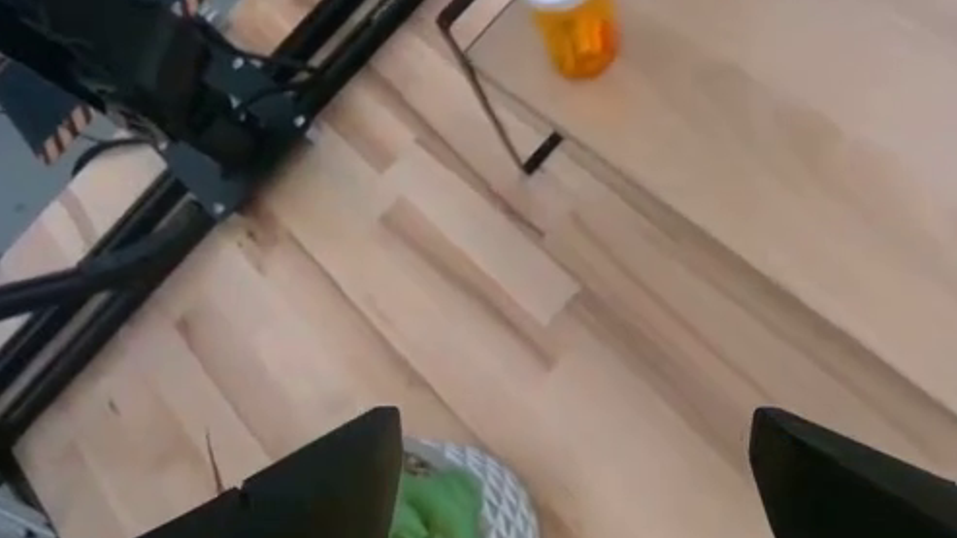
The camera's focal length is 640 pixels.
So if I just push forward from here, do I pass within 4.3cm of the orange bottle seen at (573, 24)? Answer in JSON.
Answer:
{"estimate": false}
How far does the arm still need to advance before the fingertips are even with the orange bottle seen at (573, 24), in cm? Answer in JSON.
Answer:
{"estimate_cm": 24.5}
